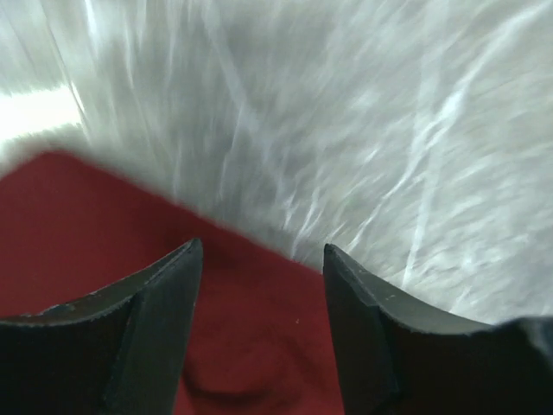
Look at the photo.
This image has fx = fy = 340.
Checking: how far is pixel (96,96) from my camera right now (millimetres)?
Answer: about 152 mm
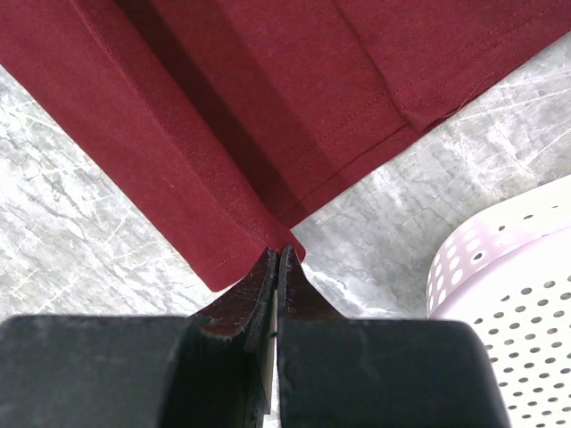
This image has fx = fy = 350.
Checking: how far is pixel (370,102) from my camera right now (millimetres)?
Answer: about 172 mm
